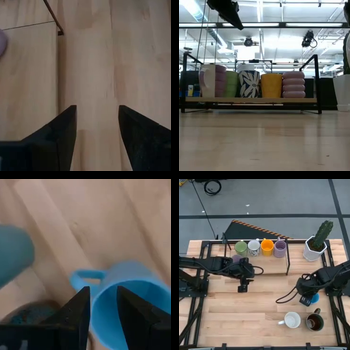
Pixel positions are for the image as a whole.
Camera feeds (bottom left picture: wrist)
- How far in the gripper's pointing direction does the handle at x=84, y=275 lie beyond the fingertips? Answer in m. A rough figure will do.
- 0.12 m along the approach axis.
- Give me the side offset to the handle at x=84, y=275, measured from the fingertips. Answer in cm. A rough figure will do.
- Something like 2 cm to the left.
